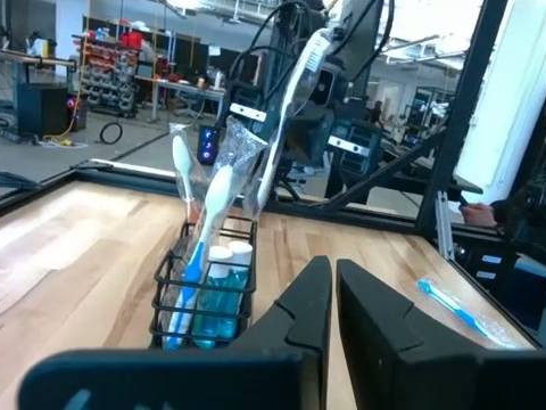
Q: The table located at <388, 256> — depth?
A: 25.8 inches
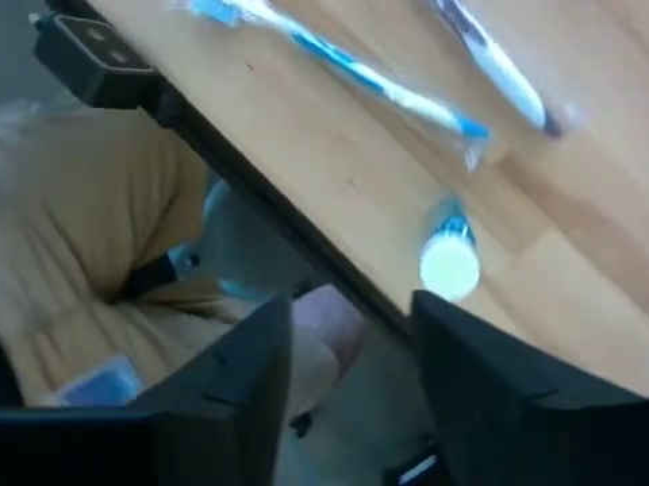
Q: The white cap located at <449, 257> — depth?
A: 7.5 inches
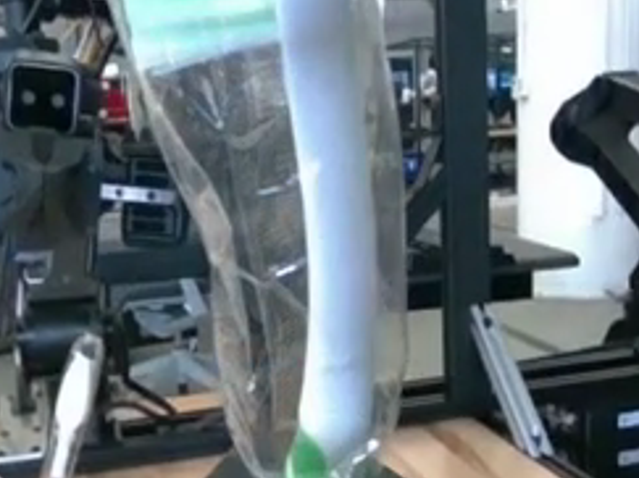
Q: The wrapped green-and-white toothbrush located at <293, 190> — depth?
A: 3.2 inches
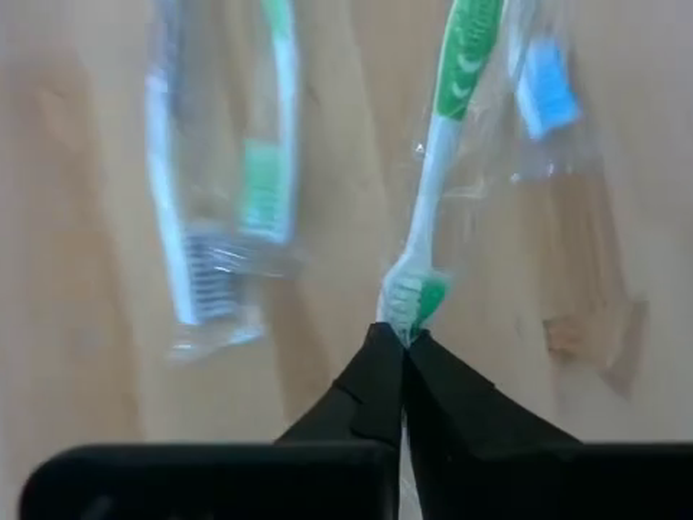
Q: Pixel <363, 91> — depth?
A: 7.9 inches
